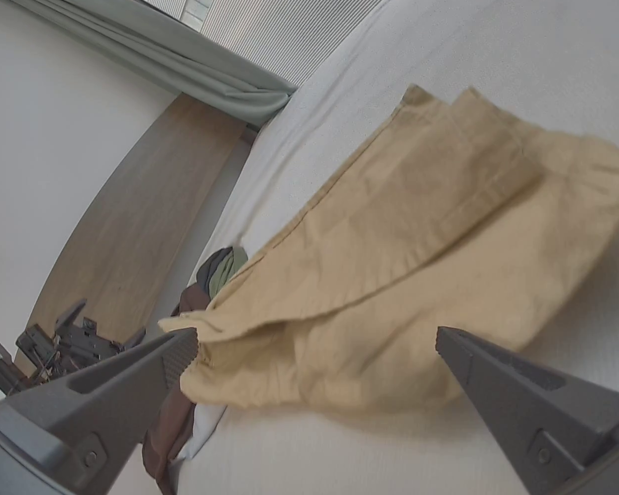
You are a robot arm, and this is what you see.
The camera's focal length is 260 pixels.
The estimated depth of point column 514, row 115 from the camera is 12.7 cm.
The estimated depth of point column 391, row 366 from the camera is 12.2 cm.
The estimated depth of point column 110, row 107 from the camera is 91.3 cm.
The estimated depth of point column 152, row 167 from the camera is 94.7 cm.
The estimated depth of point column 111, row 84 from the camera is 92.2 cm.
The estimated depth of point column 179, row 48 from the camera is 85.2 cm.
